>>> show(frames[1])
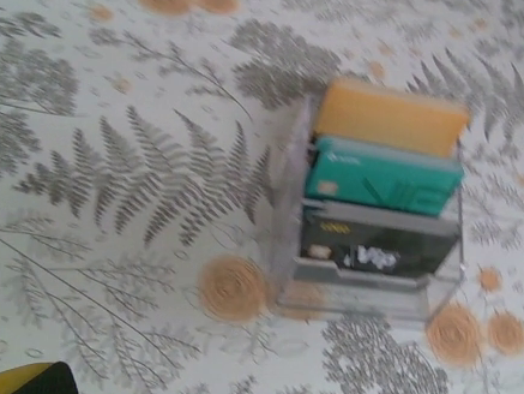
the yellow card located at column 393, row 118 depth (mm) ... 270
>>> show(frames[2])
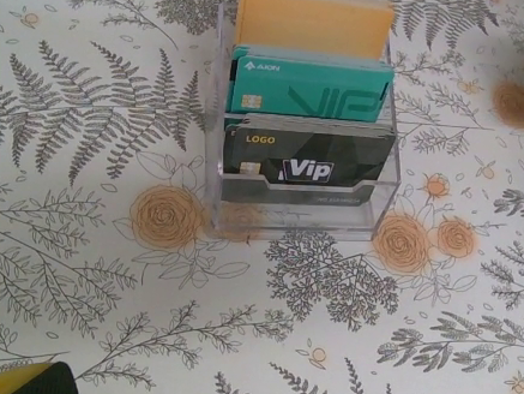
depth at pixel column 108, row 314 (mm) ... 245
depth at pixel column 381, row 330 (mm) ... 269
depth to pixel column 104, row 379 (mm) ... 232
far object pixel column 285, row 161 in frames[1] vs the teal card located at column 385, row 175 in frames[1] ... pixel column 285, row 161 in frames[1]
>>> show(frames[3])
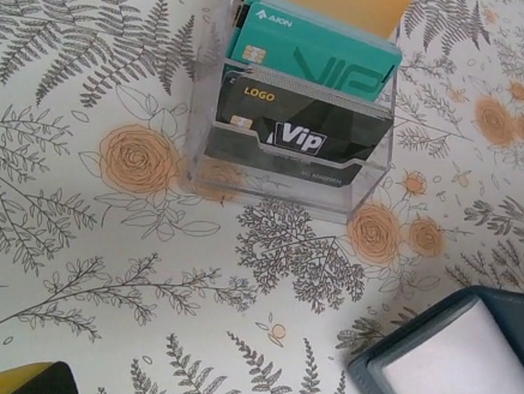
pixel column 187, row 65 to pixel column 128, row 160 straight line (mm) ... 73
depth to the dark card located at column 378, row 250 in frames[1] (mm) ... 266
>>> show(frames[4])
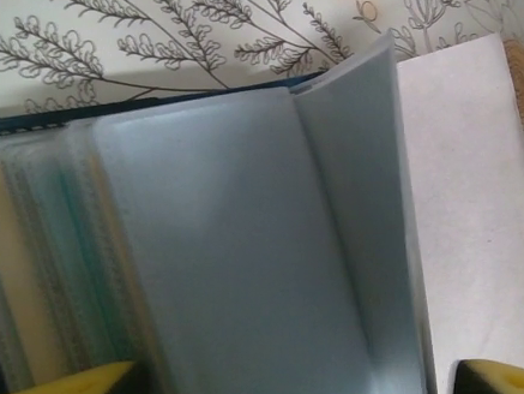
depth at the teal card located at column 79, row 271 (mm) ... 97
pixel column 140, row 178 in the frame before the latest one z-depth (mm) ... 247
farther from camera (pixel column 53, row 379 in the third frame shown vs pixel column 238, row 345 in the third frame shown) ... pixel column 238, row 345 in the third frame shown
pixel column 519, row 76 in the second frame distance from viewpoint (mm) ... 384
